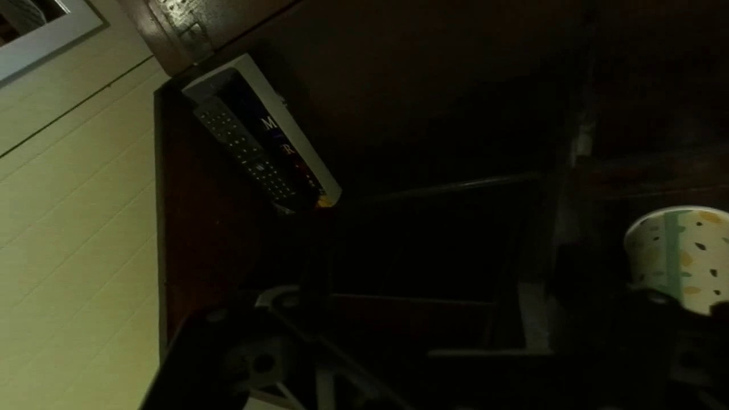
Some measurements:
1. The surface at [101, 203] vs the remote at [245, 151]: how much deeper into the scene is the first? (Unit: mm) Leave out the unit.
369
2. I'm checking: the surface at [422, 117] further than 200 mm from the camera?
Yes
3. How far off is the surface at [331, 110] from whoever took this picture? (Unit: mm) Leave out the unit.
445
